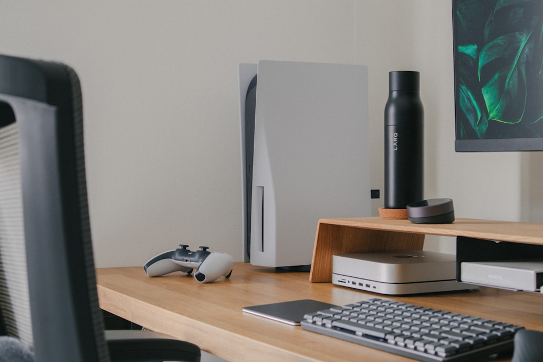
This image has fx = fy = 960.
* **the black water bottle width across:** 0.07 m
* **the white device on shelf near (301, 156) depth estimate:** 1.86 m
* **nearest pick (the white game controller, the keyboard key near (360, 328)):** The keyboard key
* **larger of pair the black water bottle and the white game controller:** The black water bottle
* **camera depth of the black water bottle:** 1.76 m
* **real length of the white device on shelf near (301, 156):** 0.40 m
